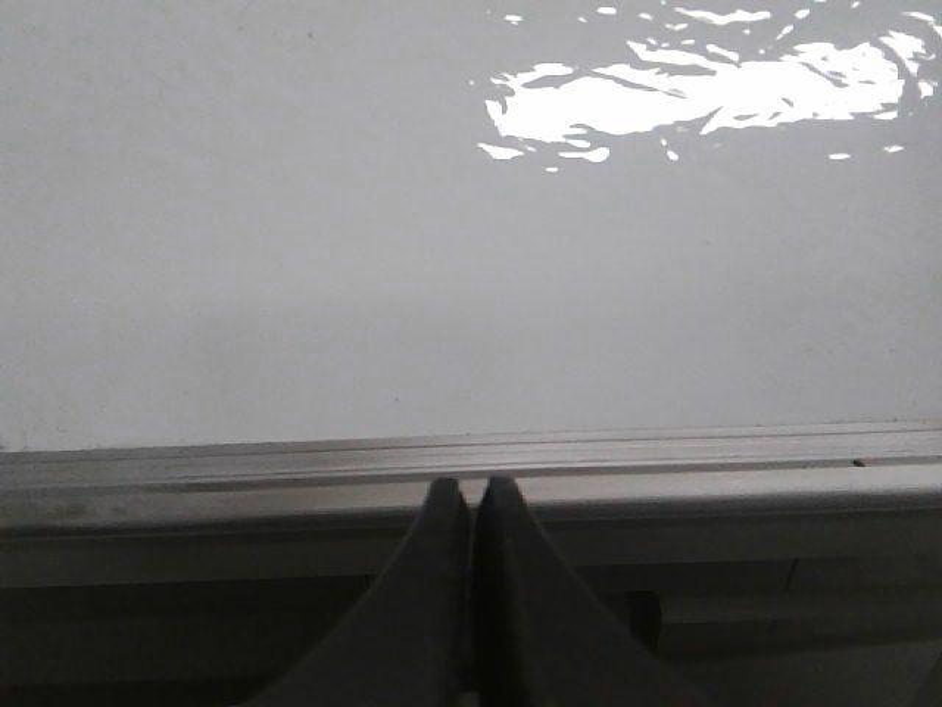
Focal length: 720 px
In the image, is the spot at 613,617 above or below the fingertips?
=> Below
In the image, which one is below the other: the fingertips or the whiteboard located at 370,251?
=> The fingertips
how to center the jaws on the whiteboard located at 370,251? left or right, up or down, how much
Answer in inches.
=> Left 1.0 in; up 0.8 in
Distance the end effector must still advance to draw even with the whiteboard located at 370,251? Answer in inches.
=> 3.7 in
